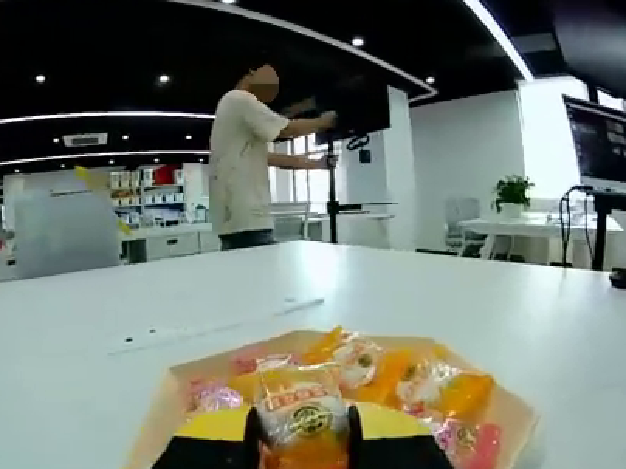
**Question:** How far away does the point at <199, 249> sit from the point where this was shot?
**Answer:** 88.9in.

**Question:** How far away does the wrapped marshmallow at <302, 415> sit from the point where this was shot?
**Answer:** 3.7in.

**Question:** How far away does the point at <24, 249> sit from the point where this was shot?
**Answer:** 35.4in.

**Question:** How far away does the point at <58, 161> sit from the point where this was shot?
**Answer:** 193.4in.

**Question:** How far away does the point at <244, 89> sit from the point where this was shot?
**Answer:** 62.0in.

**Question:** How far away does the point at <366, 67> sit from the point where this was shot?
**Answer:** 158.4in.

